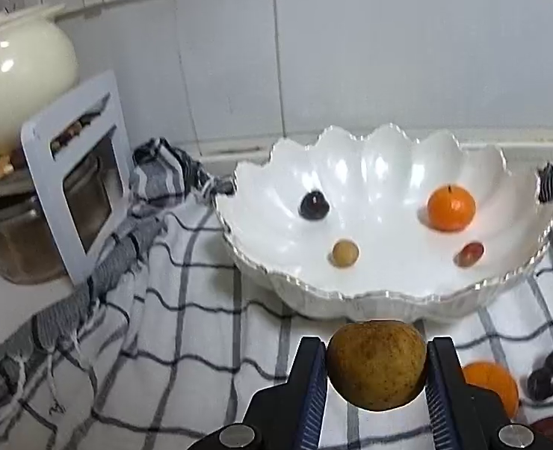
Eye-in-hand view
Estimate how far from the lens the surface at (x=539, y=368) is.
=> ~27.0 cm.
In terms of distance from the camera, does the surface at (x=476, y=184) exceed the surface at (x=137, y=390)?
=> Yep.
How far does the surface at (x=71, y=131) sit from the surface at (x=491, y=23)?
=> ~45.2 cm.
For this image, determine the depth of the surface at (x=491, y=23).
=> ~42.9 cm.
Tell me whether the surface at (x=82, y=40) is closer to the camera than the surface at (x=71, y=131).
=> Nope.
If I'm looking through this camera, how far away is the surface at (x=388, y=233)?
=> ~42.6 cm.
